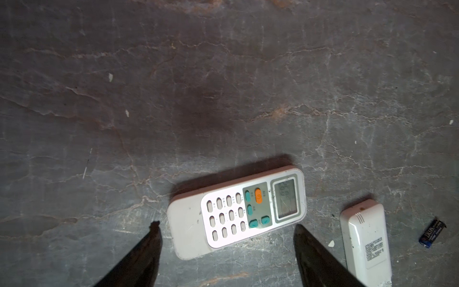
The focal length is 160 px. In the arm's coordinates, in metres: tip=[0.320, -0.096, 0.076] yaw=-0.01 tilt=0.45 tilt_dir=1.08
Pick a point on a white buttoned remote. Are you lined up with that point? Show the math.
White buttoned remote: pixel (236, 211)
Going straight down, the gripper lands at: (212, 196)
Offset right in the image ≈ 0.023 m
Offset up in the image ≈ -0.016 m
Image right, in the arm's axes = (cos(yaw), sin(yaw)) = (cos(-0.01), sin(-0.01)) = (1.000, -0.010)
Image up, in the arm's axes = (-sin(yaw), cos(yaw)) = (0.010, 1.000)
Move = offset right × image right + offset up × image up = 0.023 × (1.000, -0.010) + (-0.016) × (0.010, 1.000) = (0.023, -0.016) m
Target = tip + move = (0.320, -0.096) + (0.023, -0.016) = (0.343, -0.112) m
Length of the move = √(0.023² + (-0.016)²) = 0.028 m
Lined up (within 0.02 m)? 0.028 ≥ 0.02, so no
